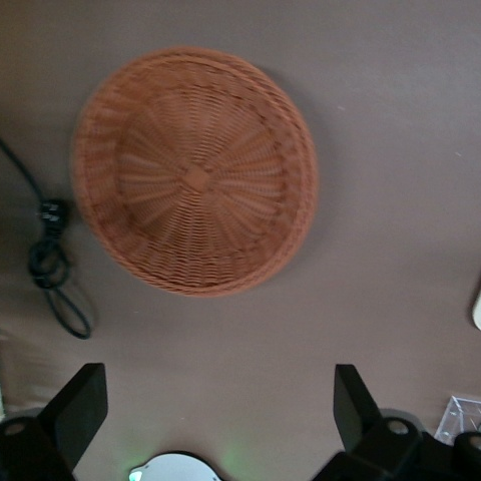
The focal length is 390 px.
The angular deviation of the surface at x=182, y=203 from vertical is 89 degrees.
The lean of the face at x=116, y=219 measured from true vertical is 36 degrees.
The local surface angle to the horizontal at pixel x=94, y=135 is 55 degrees.
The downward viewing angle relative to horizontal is 68 degrees.
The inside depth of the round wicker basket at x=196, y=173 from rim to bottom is 4.4 cm.
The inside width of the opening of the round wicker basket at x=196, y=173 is 27.4 cm.
